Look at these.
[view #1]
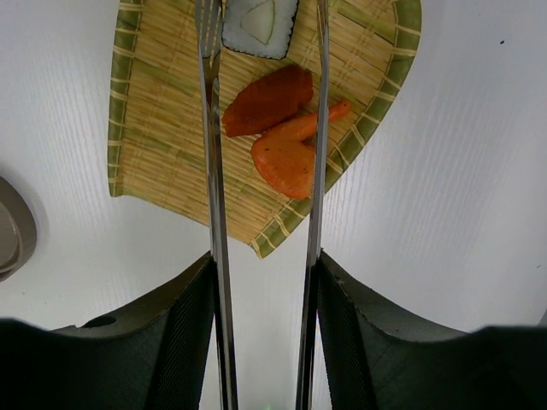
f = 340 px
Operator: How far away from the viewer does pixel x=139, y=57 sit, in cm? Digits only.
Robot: 20.8
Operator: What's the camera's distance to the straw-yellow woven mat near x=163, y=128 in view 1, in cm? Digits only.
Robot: 23.2
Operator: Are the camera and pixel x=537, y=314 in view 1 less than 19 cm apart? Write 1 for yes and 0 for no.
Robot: 0
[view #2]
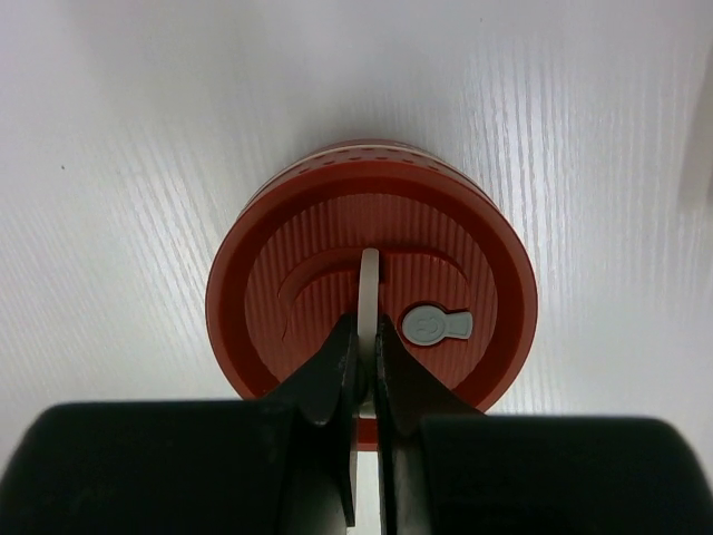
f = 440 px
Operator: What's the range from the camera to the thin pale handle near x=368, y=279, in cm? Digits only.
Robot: 13.4
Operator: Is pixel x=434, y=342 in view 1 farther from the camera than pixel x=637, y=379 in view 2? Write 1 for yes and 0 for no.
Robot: 0
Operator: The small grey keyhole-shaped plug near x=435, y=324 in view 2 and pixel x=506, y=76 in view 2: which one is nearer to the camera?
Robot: small grey keyhole-shaped plug near x=435, y=324 in view 2
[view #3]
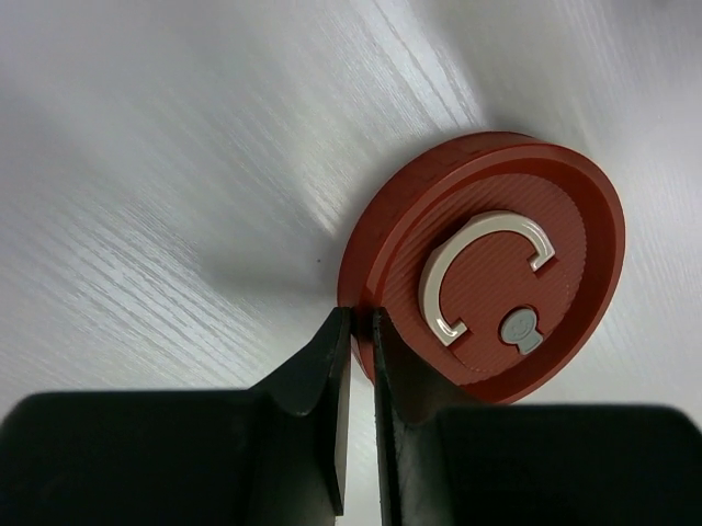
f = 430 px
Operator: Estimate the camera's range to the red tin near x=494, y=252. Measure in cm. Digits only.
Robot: 15.2
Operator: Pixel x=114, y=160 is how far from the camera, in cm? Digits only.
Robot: 11.7
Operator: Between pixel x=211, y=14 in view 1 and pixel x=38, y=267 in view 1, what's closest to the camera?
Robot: pixel x=211, y=14 in view 1
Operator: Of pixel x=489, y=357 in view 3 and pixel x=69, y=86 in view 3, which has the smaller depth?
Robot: pixel x=69, y=86 in view 3
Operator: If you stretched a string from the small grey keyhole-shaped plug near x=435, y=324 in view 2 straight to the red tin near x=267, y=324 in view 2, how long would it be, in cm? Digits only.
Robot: 5.9
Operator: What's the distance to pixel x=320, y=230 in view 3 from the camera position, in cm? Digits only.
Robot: 14.5
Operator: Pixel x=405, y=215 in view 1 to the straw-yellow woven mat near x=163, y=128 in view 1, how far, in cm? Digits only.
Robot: 19.9
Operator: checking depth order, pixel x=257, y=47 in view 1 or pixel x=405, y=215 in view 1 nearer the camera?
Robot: pixel x=257, y=47 in view 1
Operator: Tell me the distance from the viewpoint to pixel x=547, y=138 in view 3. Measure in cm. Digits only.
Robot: 15.8
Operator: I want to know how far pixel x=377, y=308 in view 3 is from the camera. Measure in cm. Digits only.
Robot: 14.0
